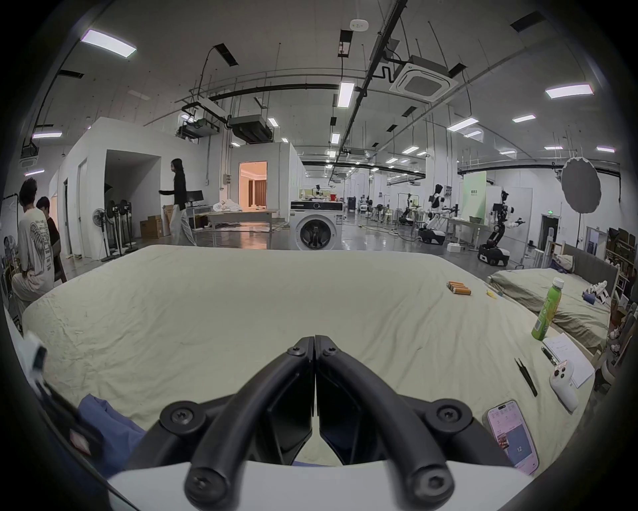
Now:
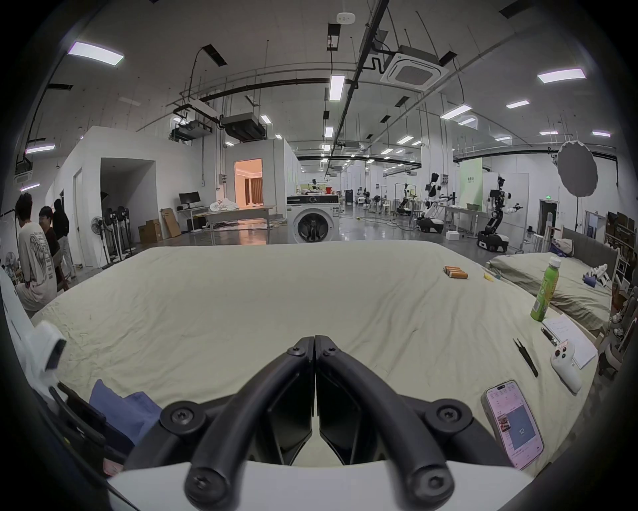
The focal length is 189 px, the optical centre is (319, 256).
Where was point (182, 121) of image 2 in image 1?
[190, 118]
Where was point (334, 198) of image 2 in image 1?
[338, 206]
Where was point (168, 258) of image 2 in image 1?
[169, 258]
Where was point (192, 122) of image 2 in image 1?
[200, 120]
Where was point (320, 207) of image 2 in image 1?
[323, 214]
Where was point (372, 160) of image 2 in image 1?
[376, 168]
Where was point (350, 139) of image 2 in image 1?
[356, 146]
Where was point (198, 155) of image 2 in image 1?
[204, 153]
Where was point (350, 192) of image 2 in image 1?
[353, 199]
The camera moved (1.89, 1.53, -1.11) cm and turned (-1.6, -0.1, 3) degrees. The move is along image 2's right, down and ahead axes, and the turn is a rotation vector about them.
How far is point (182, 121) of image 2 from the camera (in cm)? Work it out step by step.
Match in image 1: (190, 118)
Lens distortion: too large to triangulate
Estimated depth ≈ 381.3 cm
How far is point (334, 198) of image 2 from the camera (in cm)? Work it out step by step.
Match in image 1: (338, 206)
Lens distortion: small
Without the rotation = (338, 206) rotated by (1.6, 0.1, -3) degrees = (336, 199)
Parallax in x = 336 - 334 = 2 px, too small to triangulate
Estimated depth ≈ 199.2 cm
